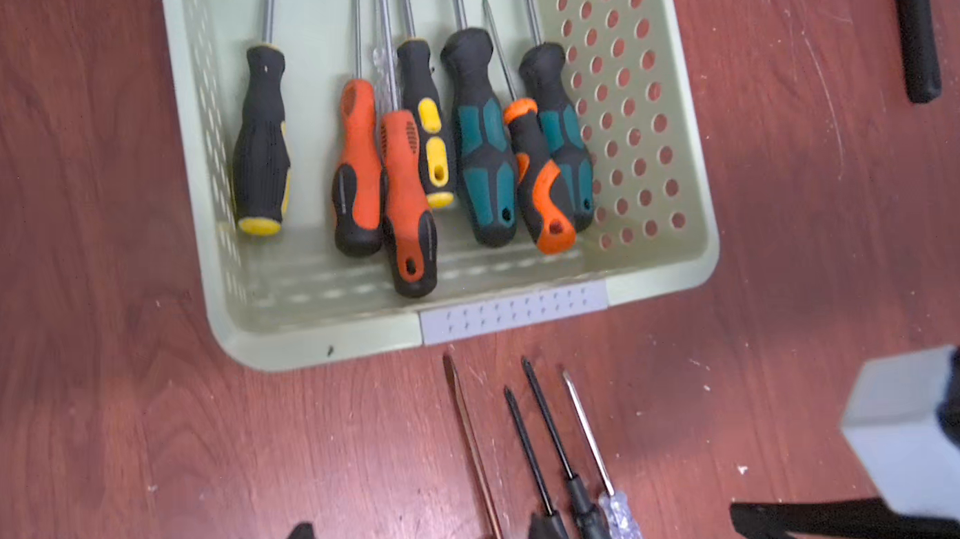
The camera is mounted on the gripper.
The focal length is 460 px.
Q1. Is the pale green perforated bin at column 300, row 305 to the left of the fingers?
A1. yep

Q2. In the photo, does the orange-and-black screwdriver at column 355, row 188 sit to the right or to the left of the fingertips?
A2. left

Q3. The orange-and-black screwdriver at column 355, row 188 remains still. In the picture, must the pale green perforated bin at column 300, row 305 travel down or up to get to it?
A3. up

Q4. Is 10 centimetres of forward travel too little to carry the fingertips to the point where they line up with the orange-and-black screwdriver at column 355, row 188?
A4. yep

